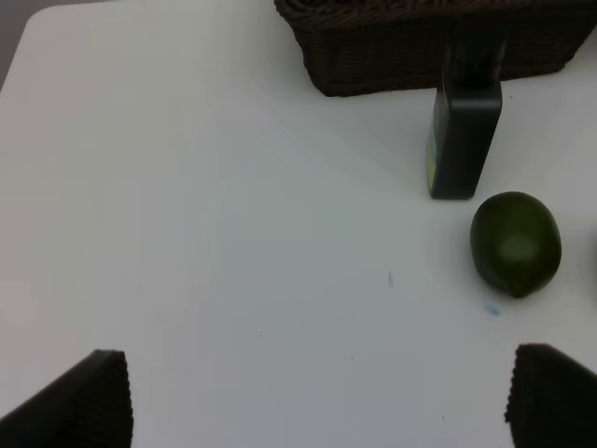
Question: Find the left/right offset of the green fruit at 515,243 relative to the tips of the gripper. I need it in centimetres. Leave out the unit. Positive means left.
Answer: -13.5

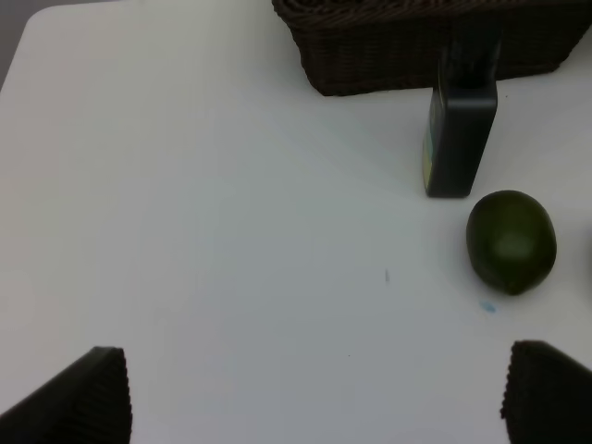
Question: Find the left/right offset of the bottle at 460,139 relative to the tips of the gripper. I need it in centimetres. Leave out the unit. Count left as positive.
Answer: -10.8

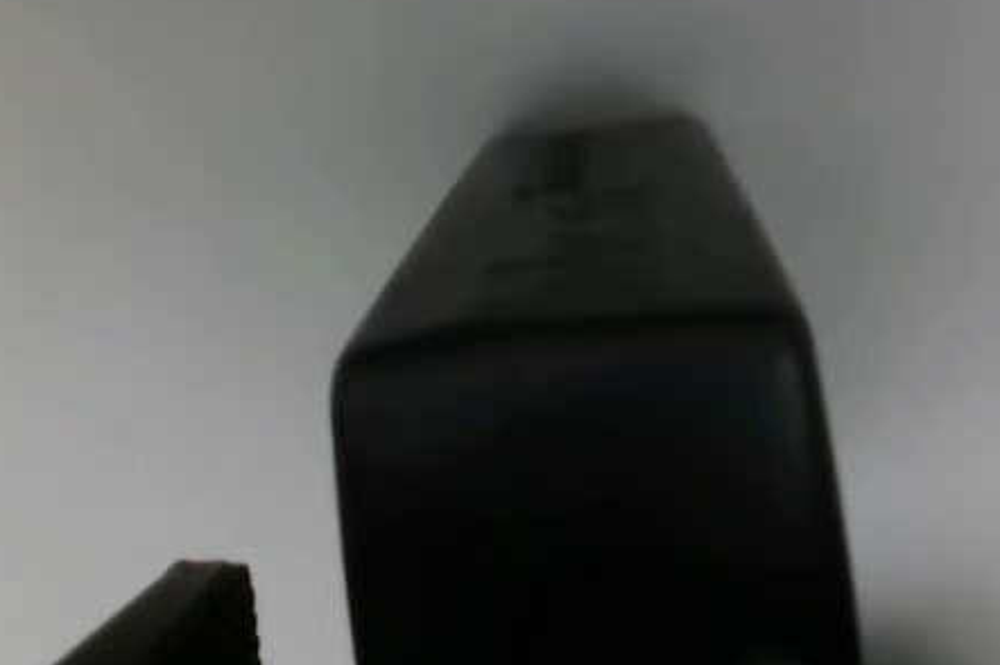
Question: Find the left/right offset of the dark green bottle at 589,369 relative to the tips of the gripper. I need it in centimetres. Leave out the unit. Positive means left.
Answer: 0.5

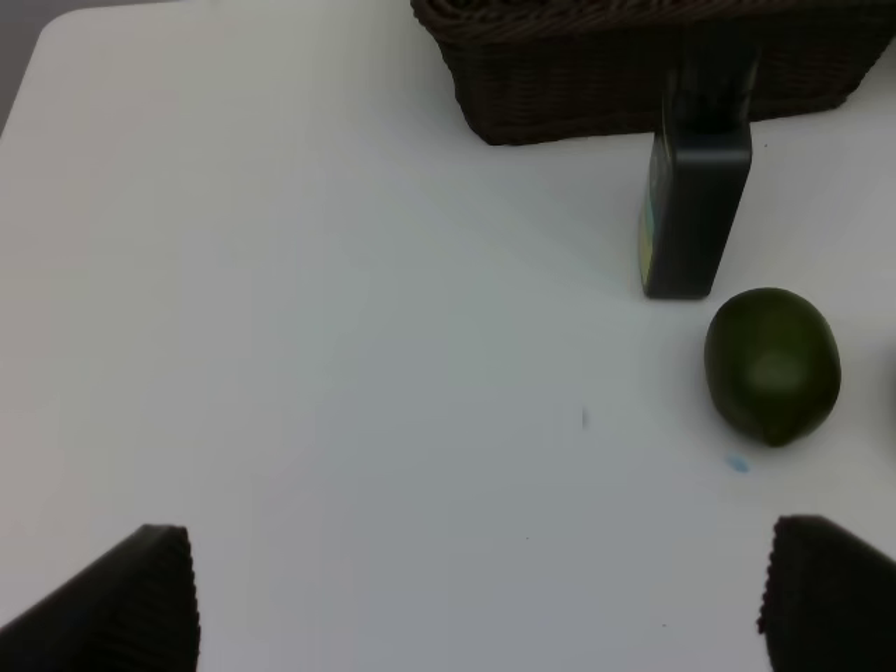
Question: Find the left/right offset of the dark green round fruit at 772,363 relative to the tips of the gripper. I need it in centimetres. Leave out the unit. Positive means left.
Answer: -13.5

